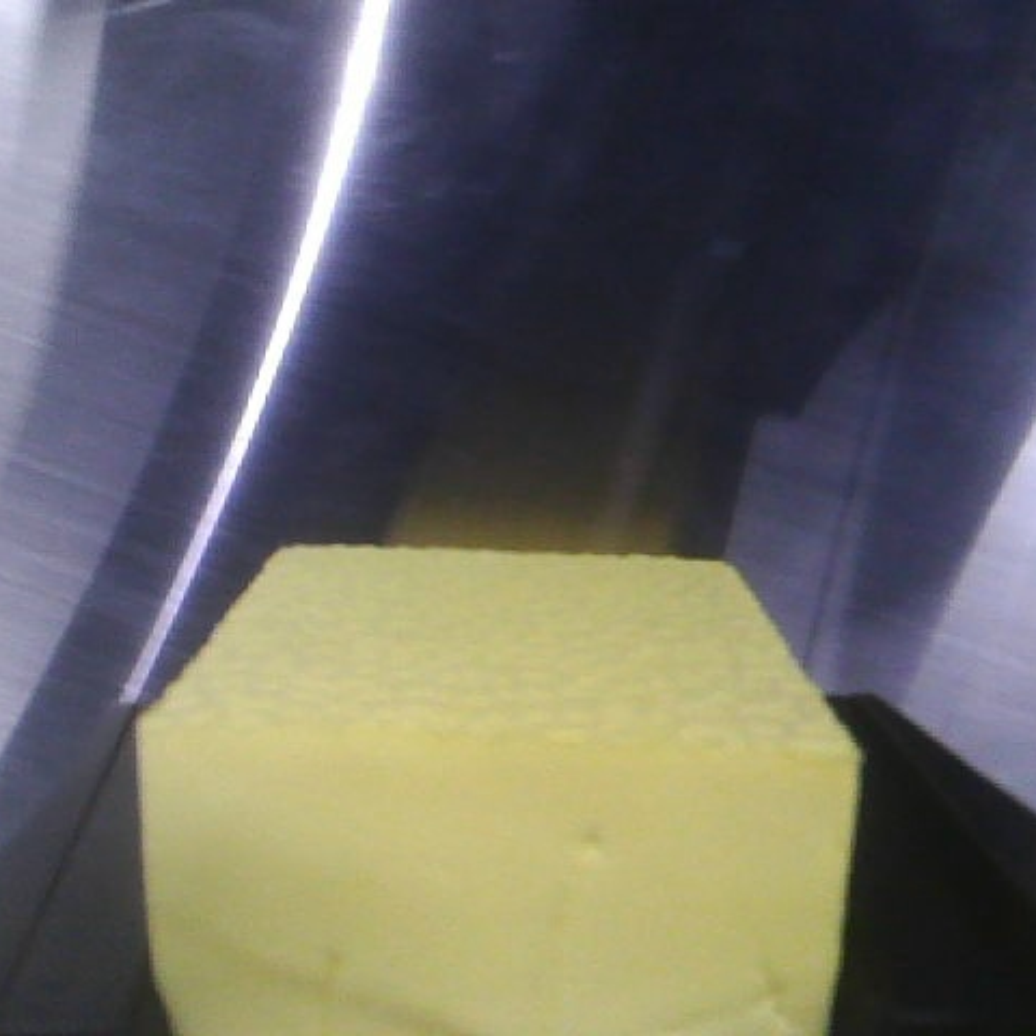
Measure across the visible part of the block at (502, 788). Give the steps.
Actual size: about 4.7 cm
Opposite edges: (139, 788), (857, 788)
Size in the image = 857 - 139 = 718 px
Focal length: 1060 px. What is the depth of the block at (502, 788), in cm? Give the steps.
Distance from the camera = focal length * actual size / size in the image = 1060 * 4.7 / 718 = 6.9 cm
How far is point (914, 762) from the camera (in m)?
0.09
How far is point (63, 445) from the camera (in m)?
0.16
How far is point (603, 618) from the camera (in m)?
0.09
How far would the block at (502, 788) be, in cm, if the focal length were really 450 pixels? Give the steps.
Distance from the camera = focal length * actual size / size in the image = 450 * 4.7 / 718 = 2.9 cm
